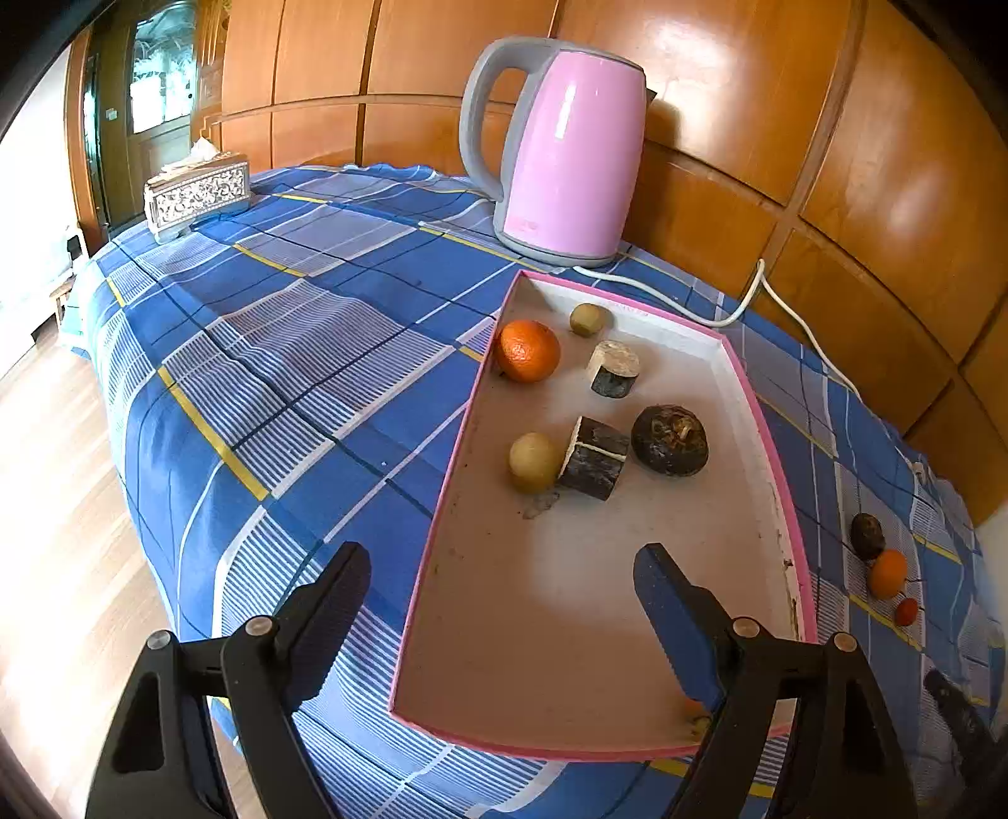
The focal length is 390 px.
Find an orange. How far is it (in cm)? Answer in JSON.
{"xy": [526, 345], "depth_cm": 21.6}
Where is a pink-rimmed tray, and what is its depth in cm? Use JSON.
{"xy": [530, 652], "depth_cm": 13.8}
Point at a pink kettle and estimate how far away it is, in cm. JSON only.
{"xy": [561, 194], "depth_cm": 31.8}
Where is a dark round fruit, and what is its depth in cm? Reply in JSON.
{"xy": [666, 439], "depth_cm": 19.8}
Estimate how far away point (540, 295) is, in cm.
29.3
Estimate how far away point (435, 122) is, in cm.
50.2
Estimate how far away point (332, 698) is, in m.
0.124
